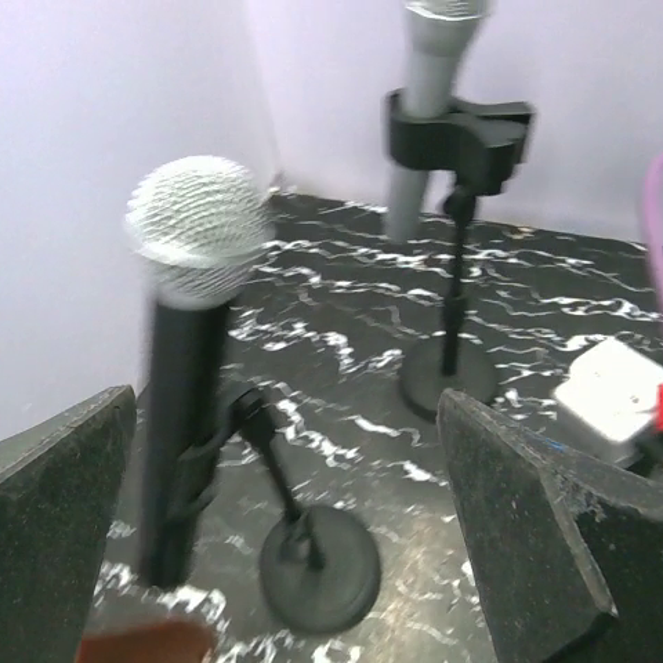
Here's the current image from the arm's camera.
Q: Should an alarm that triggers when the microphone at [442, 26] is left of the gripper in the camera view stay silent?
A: Yes.
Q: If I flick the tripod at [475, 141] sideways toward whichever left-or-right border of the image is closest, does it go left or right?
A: Right.
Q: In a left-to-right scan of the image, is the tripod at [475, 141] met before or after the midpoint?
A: After.
